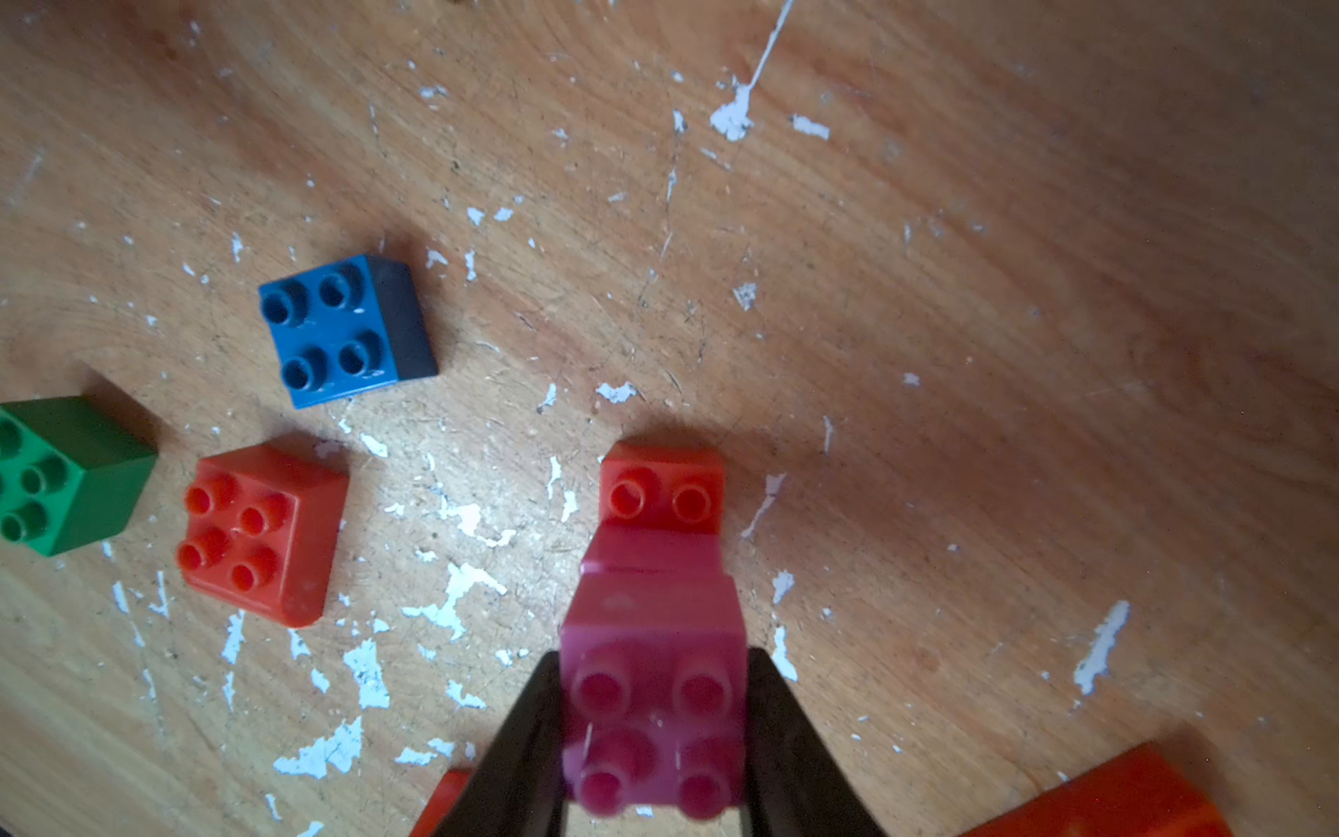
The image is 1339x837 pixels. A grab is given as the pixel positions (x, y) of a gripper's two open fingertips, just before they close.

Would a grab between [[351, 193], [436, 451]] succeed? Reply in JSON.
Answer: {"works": true}

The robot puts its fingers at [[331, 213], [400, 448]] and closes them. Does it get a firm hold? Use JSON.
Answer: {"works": true}

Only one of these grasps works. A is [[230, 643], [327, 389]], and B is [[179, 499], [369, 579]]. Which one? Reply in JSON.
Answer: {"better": "B", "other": "blocked"}

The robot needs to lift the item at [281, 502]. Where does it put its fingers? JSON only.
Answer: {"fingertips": [[176, 500], [372, 571]]}

